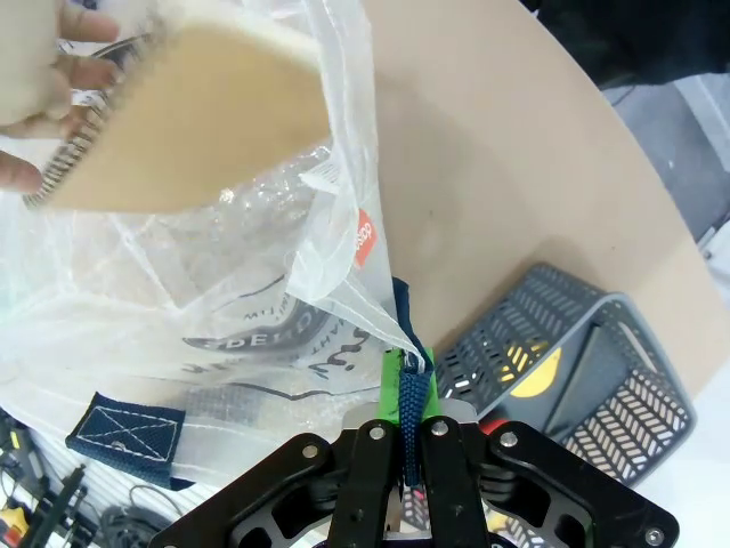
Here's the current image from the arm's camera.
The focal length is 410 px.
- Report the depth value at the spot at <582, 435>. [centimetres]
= 43.3
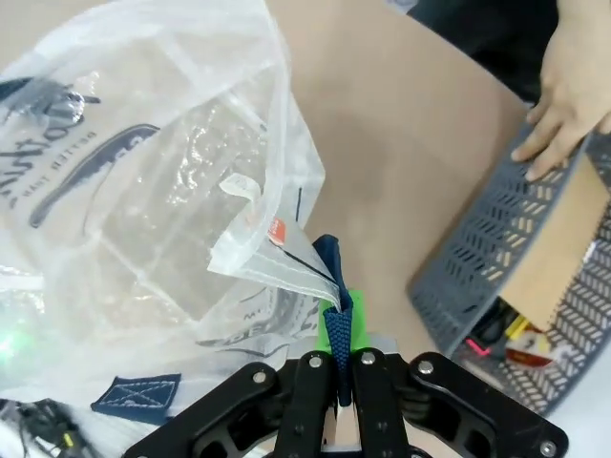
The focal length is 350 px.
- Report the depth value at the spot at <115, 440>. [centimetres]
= 50.5
